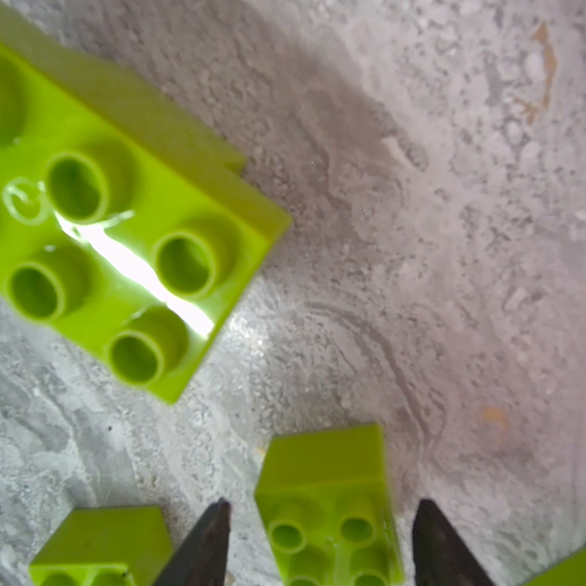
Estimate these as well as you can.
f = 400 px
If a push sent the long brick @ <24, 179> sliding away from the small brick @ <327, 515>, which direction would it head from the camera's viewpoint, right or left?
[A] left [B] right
[A] left
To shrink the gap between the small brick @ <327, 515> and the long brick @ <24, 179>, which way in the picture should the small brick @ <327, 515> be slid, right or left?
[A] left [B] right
[A] left
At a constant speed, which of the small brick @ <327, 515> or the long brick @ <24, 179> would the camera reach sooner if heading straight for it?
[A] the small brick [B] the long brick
[B] the long brick
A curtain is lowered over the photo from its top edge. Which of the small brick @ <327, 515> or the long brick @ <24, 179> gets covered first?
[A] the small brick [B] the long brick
[B] the long brick
